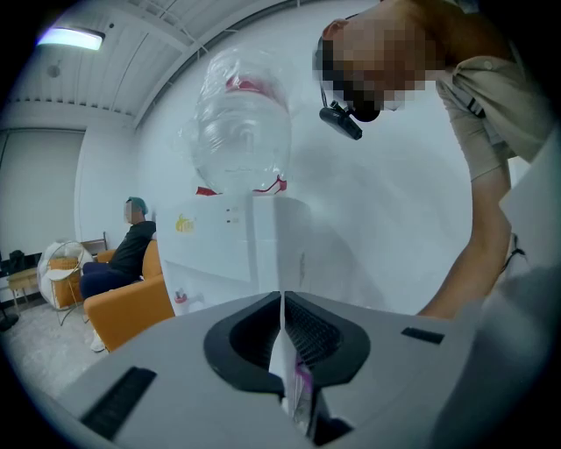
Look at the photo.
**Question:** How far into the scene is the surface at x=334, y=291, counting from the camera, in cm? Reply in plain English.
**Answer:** Close to 45.6 cm.

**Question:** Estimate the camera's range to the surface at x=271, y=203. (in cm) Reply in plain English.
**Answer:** That's 13.0 cm.

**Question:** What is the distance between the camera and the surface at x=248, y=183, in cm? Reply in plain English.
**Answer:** I'd estimate 26.2 cm.

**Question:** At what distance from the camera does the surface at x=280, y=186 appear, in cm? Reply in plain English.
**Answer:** Depth: 28.7 cm.

